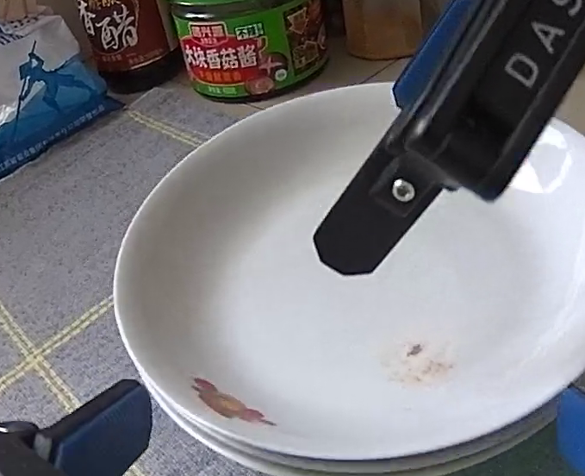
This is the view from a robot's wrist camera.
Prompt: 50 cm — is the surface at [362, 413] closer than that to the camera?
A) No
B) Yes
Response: B

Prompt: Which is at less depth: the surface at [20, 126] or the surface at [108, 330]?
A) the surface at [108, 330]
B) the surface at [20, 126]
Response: A

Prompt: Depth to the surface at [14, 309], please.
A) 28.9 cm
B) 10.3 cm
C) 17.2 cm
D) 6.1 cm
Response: A

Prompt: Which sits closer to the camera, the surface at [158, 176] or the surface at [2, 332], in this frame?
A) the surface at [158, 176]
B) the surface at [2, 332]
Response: B

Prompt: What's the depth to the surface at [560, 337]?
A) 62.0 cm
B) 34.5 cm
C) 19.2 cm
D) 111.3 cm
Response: C

